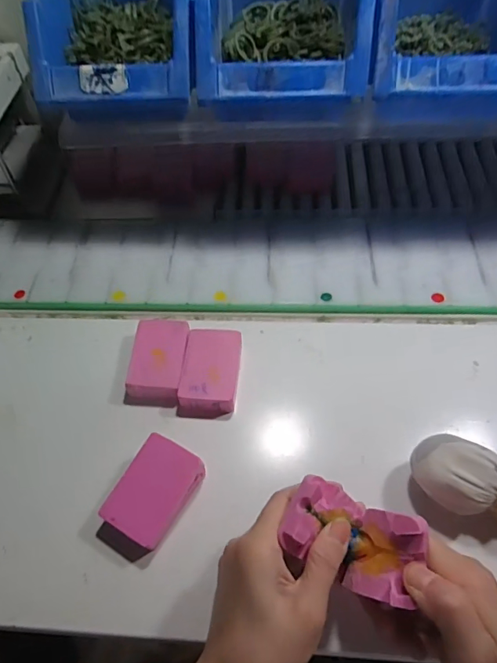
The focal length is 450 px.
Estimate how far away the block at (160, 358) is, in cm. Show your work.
Edge pixels: (163, 318), (148, 405)
Real span ≈ 7.3 cm
Span in pixels = sqrt((163 - 148)^2 + (405 - 318)^2) = 88 px
Depth = focal length * real span / span in pixels = 450 * 7.3 / 88 = 37.3 cm
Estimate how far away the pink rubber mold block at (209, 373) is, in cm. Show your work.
Edge pixels: (215, 329), (203, 418)
Real span ≈ 7.3 cm
Span in pixels = sqrt((215 - 203)^2 + (418 - 329)^2) = 90 px
Depth = focal length * real span / span in pixels = 450 * 7.3 / 90 = 36.5 cm
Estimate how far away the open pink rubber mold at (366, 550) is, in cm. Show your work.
Edge pixels: (287, 504), (424, 561)
Real span ≈ 8.2 cm
Span in pixels = sqrt((424 - 287)^2 + (561 - 504)^2) = 148 px
Depth = focal length * real span / span in pixels = 450 * 8.2 / 148 = 24.9 cm
